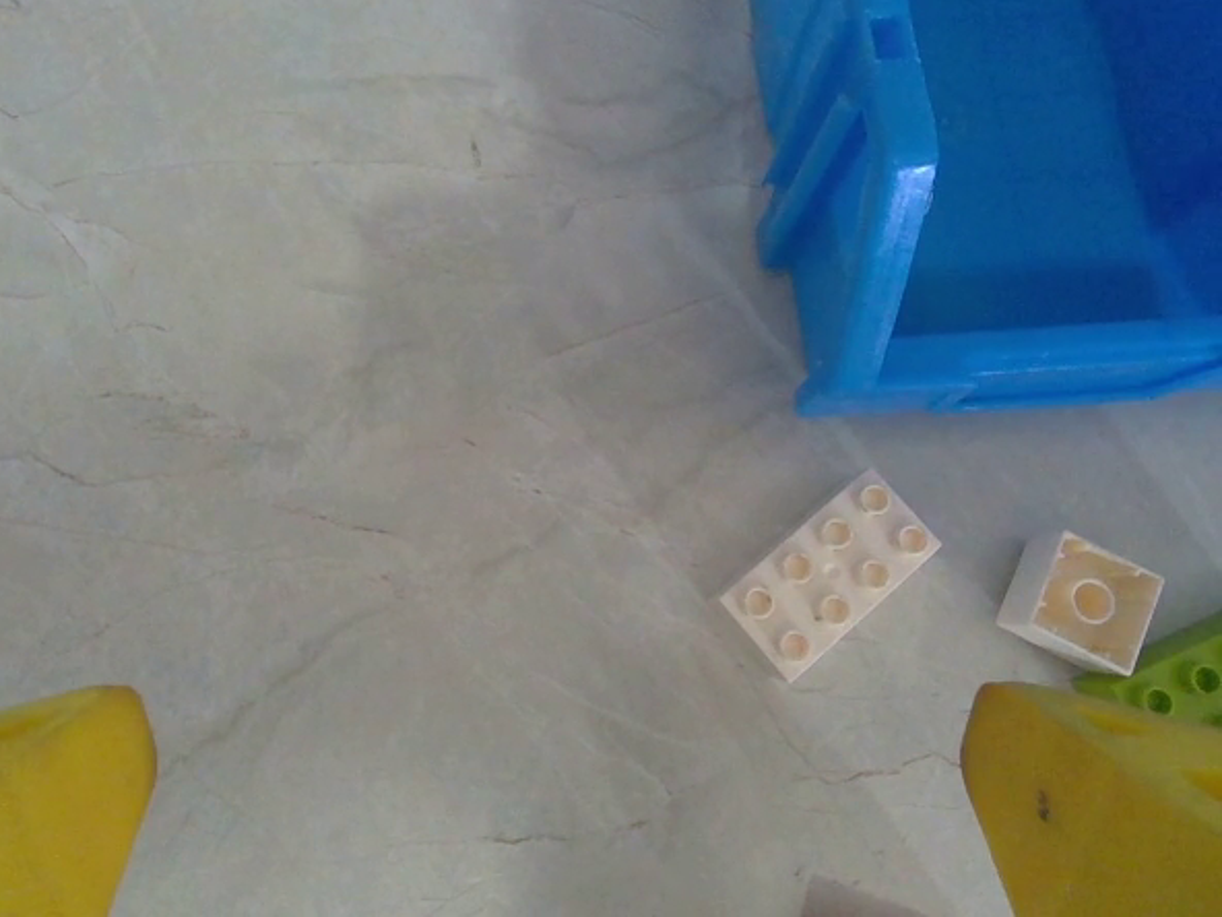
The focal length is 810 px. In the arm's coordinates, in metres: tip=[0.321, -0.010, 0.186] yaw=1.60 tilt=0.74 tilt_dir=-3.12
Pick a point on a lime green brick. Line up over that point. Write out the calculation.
Lime green brick: pixel (1177, 670)
Going straight down, the gripper lands at: (550, 686)
Error right in the picture ≈ 0.184 m
Error up in the picture ≈ 0.004 m
Picture right, in the arm's axes = (cos(yaw), sin(yaw)) = (cos(1.60), sin(1.60)) = (-0.029, 1.000)
Picture up, in the arm's axes = (-sin(yaw), cos(yaw)) = (-1.000, -0.029)
Move = error right × picture right + error up × picture up = 0.184 × (-0.029, 1.000) + 0.004 × (-1.000, -0.029) = (-0.009, 0.184) m
Target = tip + move = (0.321, -0.010) + (-0.009, 0.184) = (0.312, 0.174) m
Distance to move = √((-0.009)² + 0.184²) = 0.184 m
Lined up before the move (within 0.02 m)? 0.184 ≥ 0.02, so no
